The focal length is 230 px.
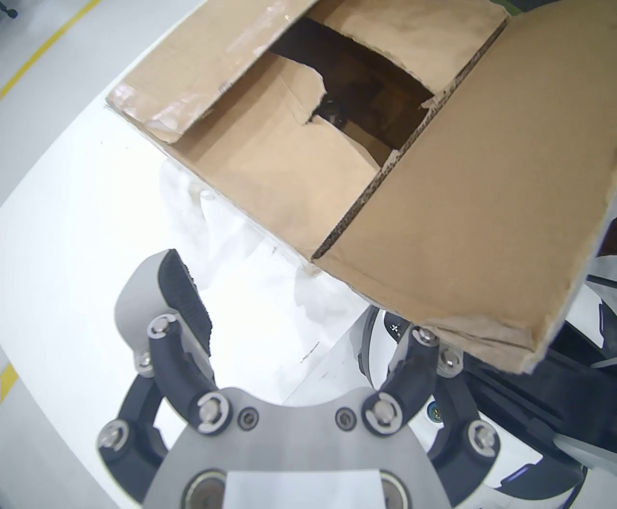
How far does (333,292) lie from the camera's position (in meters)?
0.310

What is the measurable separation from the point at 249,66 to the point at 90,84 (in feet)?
1.455

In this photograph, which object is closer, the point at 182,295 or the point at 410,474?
the point at 410,474

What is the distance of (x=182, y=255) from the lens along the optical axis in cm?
33.2

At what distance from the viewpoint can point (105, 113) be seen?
37.6 centimetres

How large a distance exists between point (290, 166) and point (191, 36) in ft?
0.530

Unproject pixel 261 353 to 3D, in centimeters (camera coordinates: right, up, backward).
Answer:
(-5.1, -12.9, -30.5)

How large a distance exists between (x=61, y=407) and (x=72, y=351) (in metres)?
0.086

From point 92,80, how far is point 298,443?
2.097 feet

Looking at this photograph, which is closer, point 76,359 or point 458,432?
point 458,432

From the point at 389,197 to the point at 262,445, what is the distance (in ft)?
0.475

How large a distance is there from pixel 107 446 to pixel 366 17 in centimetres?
31.8

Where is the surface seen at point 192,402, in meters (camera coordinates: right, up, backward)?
(-0.030, -0.041, -0.063)

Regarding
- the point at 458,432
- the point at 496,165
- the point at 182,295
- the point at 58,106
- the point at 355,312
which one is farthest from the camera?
the point at 58,106

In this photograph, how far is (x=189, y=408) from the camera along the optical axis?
6.2cm

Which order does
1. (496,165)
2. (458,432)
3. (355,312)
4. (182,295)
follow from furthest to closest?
(355,312), (496,165), (182,295), (458,432)

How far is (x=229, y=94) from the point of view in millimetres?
180

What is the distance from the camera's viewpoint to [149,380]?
7.8cm

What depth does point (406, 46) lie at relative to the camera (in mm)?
181

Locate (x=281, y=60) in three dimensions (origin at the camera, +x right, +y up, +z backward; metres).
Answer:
(-0.015, 0.161, -0.181)

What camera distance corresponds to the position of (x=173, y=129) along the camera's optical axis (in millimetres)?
178

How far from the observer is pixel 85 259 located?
0.340 m

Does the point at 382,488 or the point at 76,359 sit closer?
the point at 382,488
